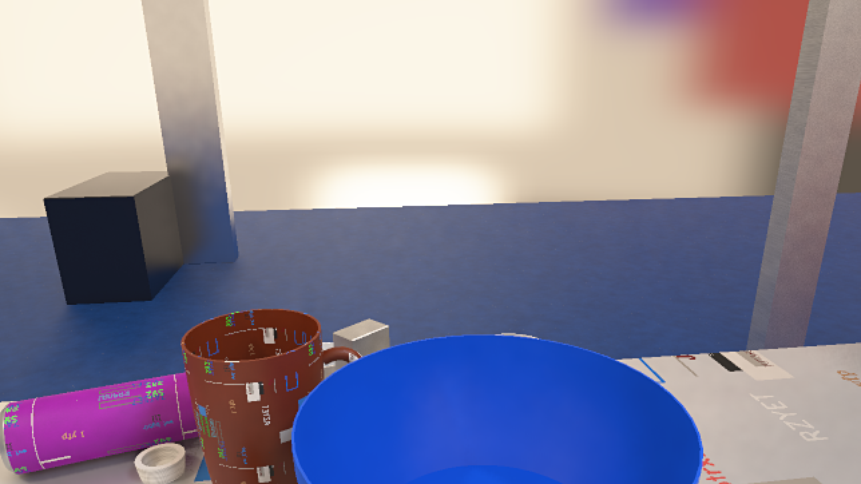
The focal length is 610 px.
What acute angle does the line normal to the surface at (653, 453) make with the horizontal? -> approx. 15°
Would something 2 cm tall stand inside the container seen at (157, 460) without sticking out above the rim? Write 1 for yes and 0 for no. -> 0
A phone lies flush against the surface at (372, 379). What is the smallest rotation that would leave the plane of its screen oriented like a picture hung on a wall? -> approx. 6°
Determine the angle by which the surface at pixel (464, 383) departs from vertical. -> approx. 12°
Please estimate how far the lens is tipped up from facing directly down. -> approx. 75°
